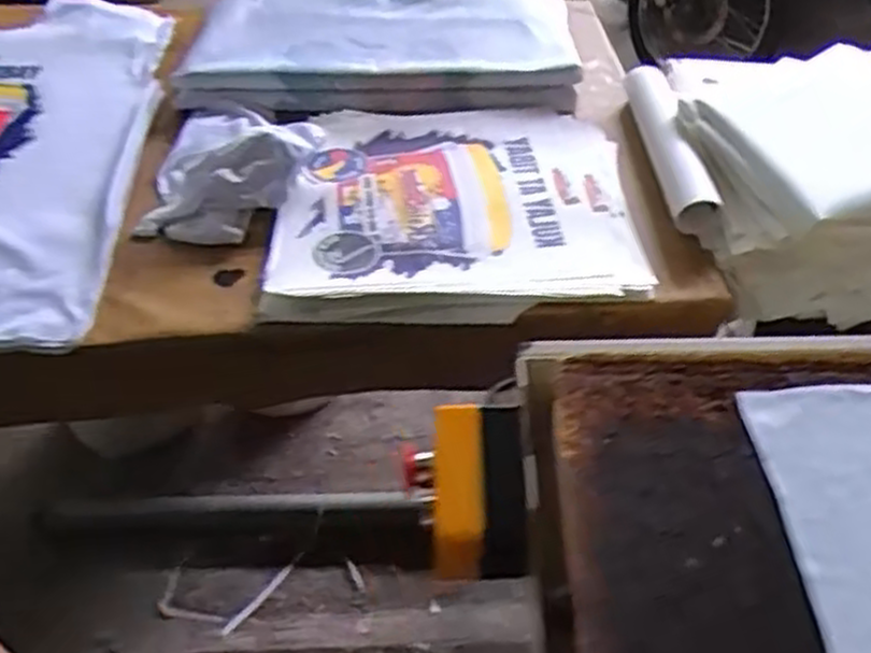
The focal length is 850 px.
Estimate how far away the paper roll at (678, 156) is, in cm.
111.1
